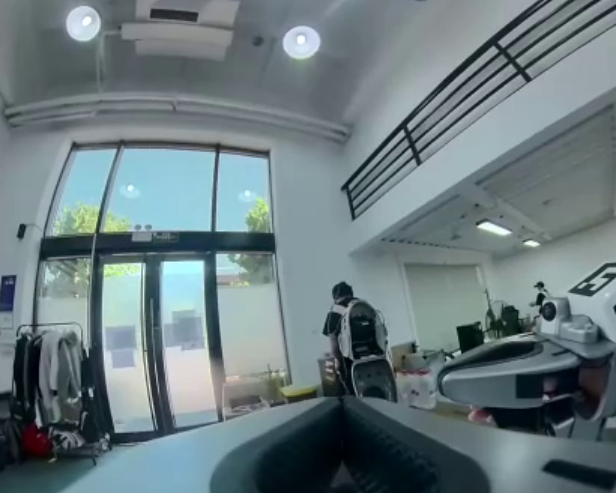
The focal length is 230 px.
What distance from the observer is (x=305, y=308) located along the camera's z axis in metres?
3.973

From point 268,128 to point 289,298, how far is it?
12.883 ft

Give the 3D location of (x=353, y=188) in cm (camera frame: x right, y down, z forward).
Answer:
(99.9, -131.5, 502.5)

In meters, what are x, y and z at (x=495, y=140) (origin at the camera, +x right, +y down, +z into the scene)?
(2.096, -1.344, 2.066)

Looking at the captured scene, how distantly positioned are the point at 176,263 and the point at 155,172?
6.689ft

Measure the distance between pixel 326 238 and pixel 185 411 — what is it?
4.068m

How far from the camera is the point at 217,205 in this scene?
443.6cm

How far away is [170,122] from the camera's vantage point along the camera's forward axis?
14.265ft

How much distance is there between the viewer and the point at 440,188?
2798 millimetres

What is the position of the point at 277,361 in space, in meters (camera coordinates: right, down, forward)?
(-0.583, 1.982, 3.637)

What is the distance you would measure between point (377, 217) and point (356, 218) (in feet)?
2.158

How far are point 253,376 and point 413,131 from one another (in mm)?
4888

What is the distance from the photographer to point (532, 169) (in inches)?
96.70

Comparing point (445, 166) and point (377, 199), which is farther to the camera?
point (377, 199)

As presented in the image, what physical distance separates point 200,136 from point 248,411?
5191mm

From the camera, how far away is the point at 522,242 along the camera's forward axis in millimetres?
5179

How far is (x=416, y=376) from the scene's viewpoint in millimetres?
2962

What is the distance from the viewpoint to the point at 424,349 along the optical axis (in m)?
4.595

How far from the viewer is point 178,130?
14.375 ft

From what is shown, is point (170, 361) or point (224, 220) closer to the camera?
point (170, 361)
